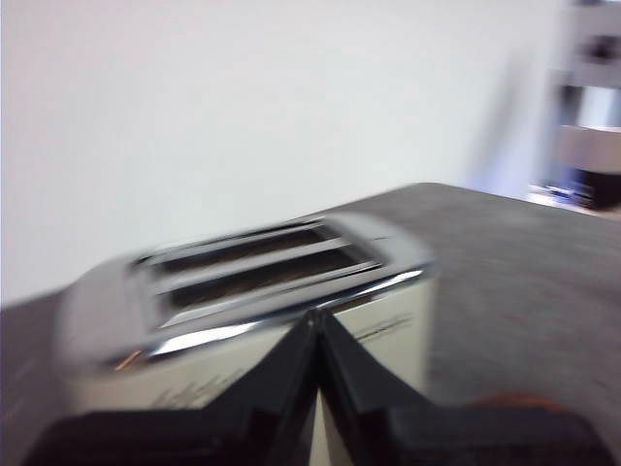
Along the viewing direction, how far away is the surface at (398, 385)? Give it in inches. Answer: 3.4 in
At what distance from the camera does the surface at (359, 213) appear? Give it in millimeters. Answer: 969 mm
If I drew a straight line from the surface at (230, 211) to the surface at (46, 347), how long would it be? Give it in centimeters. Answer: 38.4 cm
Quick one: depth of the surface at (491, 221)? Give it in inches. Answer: 34.9 in
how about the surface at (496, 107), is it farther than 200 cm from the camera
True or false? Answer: false
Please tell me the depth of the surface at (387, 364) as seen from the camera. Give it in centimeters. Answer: 30.6 cm
